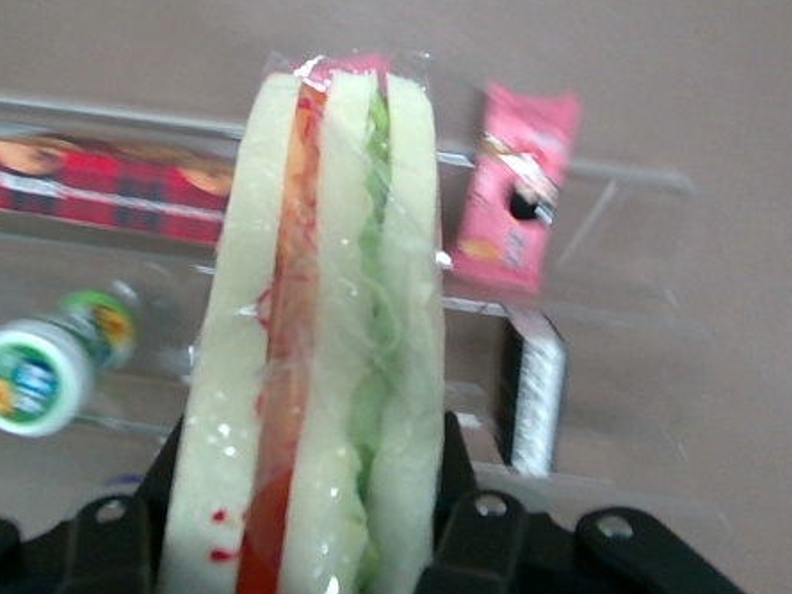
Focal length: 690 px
> Select true or false: the sandwich near 301,502 is to the left of the pink snack bar near 527,132.
[1] false
[2] true
2
> If a tool must reach the sandwich near 301,502 from the side facing the pink snack bar near 527,132, is that right or left, from the camera's view?
[1] right
[2] left
1
> Cutting a taut straight cable from the camera to each object, which object, the pink snack bar near 527,132 or the sandwich near 301,502, gets the longer cable?
[1] the sandwich
[2] the pink snack bar
2
> Suppose a depth-based mist overlay is applied to the picture. Which of the sandwich near 301,502 or the pink snack bar near 527,132 would be hidden more by the mist?
[1] the sandwich
[2] the pink snack bar
2
